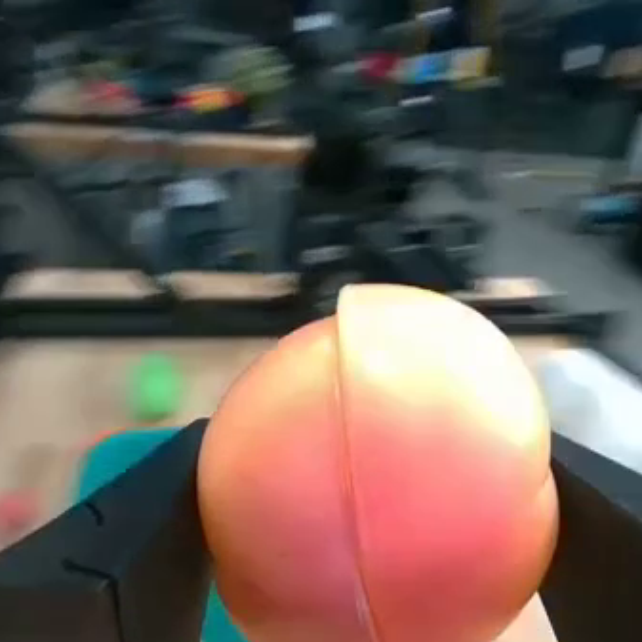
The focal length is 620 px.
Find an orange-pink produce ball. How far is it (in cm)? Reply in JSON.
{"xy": [376, 492], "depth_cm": 7.4}
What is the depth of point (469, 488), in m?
0.075
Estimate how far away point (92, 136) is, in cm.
159.3
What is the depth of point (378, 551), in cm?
7.4
